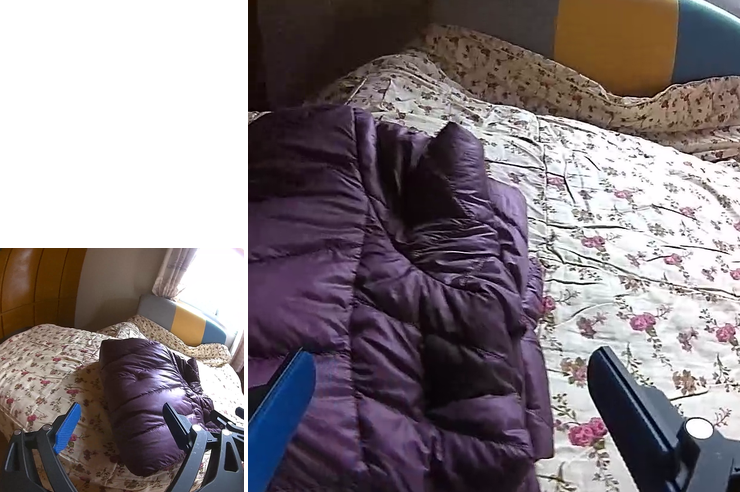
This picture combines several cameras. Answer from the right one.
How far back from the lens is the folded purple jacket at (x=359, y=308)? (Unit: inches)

5.6

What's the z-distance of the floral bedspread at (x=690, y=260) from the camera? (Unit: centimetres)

39.4

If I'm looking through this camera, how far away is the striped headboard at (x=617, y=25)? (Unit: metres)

0.915

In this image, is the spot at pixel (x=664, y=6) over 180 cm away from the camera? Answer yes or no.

No.

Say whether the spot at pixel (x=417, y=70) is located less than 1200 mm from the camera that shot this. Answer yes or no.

Yes.

